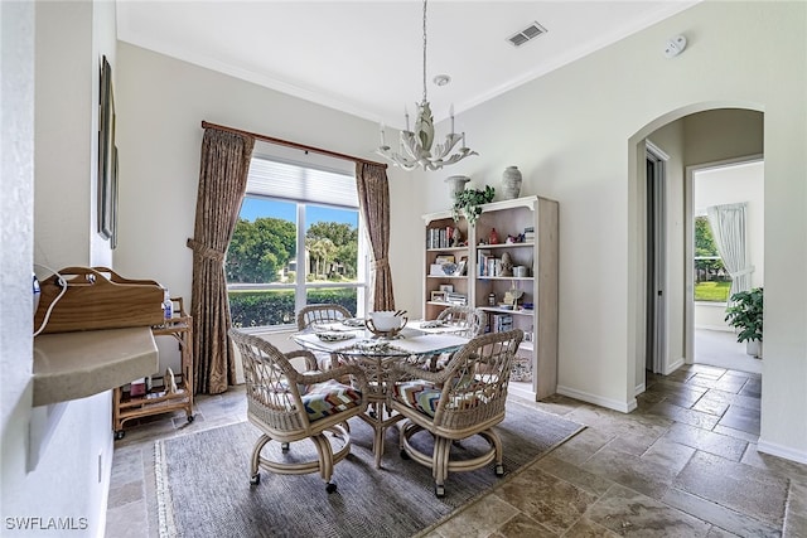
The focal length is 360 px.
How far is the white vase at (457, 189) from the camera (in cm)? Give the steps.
Edges: (455, 175), (455, 201)
True size: about 30.6 cm
Size in pixels = 201 - 175 = 26 px
Depth = focal length * true size / size in pixels = 360 * 30.6 / 26 = 423.7 cm
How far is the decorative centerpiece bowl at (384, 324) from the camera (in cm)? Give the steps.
Edges: (365, 322), (407, 322)
True size: about 30.1 cm
Size in pixels = 407 - 365 = 42 px
Depth = focal length * true size / size in pixels = 360 * 30.1 / 42 = 258.0 cm
